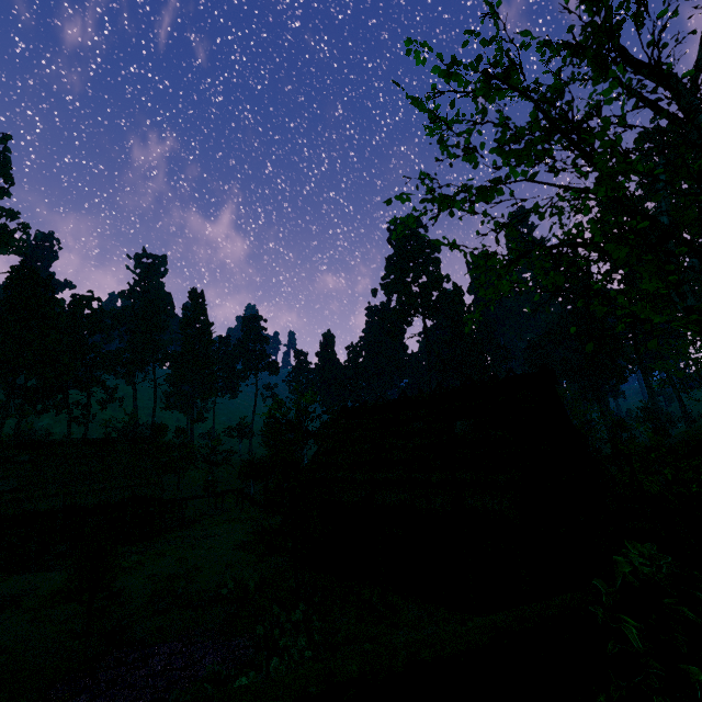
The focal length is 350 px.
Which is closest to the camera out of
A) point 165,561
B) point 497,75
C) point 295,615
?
point 497,75

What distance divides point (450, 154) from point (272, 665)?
1395cm

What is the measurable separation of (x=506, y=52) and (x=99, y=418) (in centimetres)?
9648

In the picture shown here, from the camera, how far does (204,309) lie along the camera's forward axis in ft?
227

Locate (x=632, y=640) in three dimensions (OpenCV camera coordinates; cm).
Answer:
(116, 119, 145)

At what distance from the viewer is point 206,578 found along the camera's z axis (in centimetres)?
1816

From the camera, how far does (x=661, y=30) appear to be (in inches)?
281

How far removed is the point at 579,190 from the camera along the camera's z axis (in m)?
7.23

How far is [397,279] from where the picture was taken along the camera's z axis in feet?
256

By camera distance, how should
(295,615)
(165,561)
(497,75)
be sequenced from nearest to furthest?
1. (497,75)
2. (295,615)
3. (165,561)

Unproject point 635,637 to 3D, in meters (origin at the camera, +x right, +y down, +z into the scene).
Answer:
(1.18, 1.19, 1.45)

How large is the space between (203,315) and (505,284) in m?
69.2

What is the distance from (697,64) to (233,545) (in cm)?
2772

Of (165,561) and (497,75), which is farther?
(165,561)

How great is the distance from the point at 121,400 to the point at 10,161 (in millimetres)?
45190

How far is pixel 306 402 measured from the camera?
49156 mm

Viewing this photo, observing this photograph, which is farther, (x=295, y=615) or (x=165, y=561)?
(x=165, y=561)

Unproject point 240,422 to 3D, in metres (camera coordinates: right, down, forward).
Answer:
(-20.89, 13.61, 66.50)

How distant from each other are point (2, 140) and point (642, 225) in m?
89.0

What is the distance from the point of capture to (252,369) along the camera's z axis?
248 feet

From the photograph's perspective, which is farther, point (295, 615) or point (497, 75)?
point (295, 615)

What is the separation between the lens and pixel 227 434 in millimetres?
64750

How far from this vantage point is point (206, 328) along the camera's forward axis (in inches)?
2687
